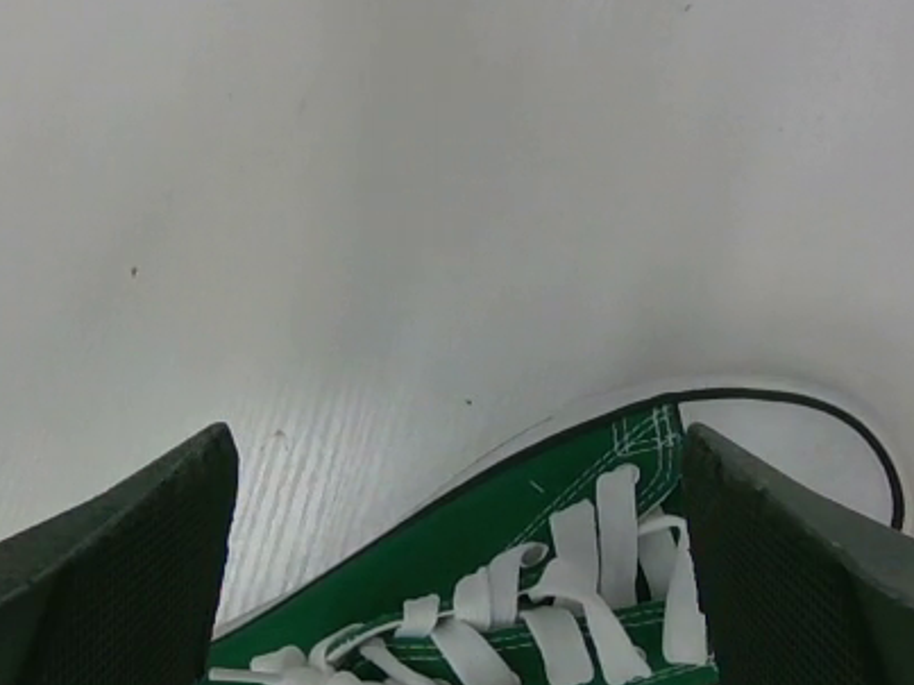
### Could you estimate how far the shoe @ (522, 615) is from the fingertips of the gripper, in centimetres? Digits only.
10.0

